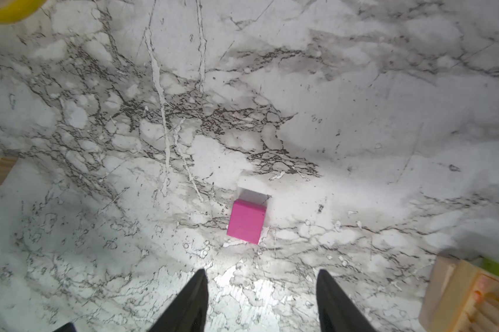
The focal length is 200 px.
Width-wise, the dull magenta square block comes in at 3 centimetres.
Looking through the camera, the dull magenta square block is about 18 centimetres away.
